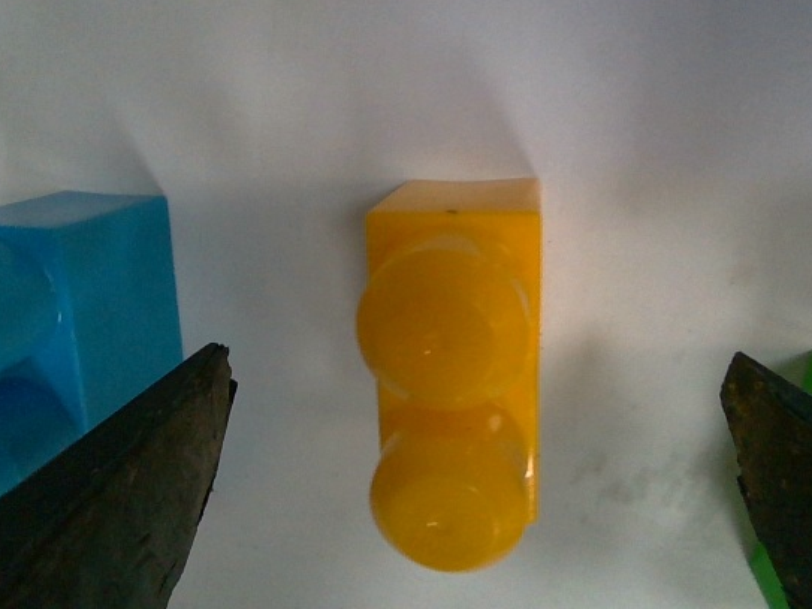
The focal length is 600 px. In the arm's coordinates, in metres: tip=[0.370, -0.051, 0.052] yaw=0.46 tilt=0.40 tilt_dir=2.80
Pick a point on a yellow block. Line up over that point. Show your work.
Yellow block: pixel (452, 377)
Going straight down, the gripper lands at: (474, 366)
Offset right in the image ≈ -0.003 m
Offset up in the image ≈ 0.000 m
Image right, in the arm's axes = (cos(yaw), sin(yaw)) = (cos(0.46), sin(0.46)) = (0.896, 0.444)
Image up, in the arm's axes = (-sin(yaw), cos(yaw)) = (-0.444, 0.896)
Move = offset right · image right + offset up · image up = -0.003 · (0.896, 0.444) + 0.000 · (-0.444, 0.896) = (-0.003, -0.001) m
Target = tip + move = (0.370, -0.051) + (-0.003, -0.001) = (0.367, -0.052) m
Distance to move = √((-0.003)² + (-0.001)²) = 0.003 m
Lined up to begin with (within 0.02 m)? 0.003 < 0.02, so yes
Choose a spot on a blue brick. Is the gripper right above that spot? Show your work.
Blue brick: pixel (41, 325)
Going straight down, the gripper lands at: (474, 366)
Offset right in the image ≈ -0.092 m
Offset up in the image ≈ -0.003 m
Image right, in the arm's axes = (cos(yaw), sin(yaw)) = (cos(0.46), sin(0.46)) = (0.896, 0.444)
Image up, in the arm's axes = (-sin(yaw), cos(yaw)) = (-0.444, 0.896)
Move = offset right · image right + offset up · image up = -0.092 · (0.896, 0.444) + (-0.003) · (-0.444, 0.896) = (-0.081, -0.044) m
Target = tip + move = (0.370, -0.051) + (-0.081, -0.044) = (0.289, -0.095) m
Distance to move = √((-0.081)² + (-0.044)²) = 0.092 m
Lined up (within 0.02 m)? 0.092 ≥ 0.02, so no
